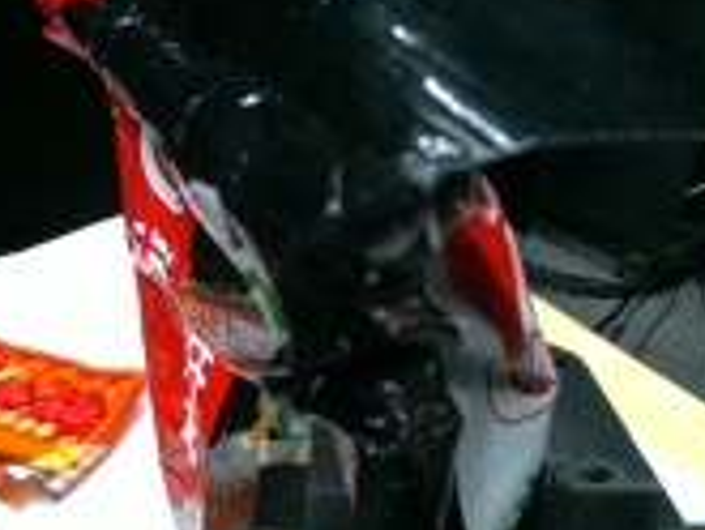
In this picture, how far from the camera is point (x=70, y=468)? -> 44.2 centimetres
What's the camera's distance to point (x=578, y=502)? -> 7.5 centimetres
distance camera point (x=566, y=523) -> 7.5 centimetres
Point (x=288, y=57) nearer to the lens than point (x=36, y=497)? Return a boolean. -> true
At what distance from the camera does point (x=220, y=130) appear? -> 6.5 centimetres
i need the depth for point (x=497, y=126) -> 5.7 centimetres
